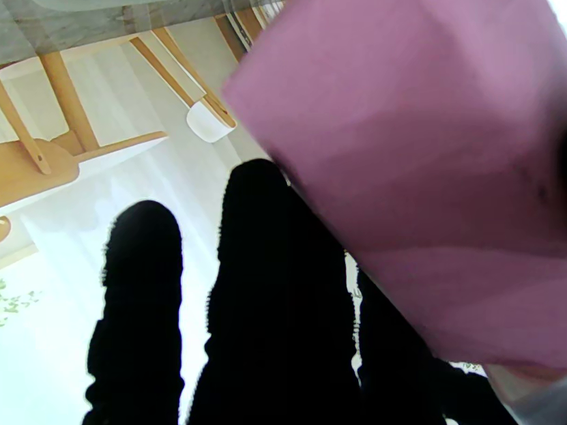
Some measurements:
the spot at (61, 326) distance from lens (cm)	36.2
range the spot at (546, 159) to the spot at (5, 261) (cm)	41.7
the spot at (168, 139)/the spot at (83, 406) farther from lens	spot at (168, 139)
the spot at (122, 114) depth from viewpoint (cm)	42.0
